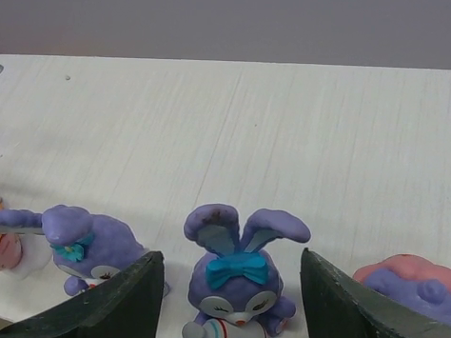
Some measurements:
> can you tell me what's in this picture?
a few purple and pink toy figures, including a bunny with a teal bow, sit on a whitish surface near the dark fingers of a gripper.
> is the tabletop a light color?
yes, it's whitish
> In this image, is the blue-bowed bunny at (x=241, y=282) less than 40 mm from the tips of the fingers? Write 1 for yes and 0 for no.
1
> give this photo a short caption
purple bunny figurine between gripper fingers
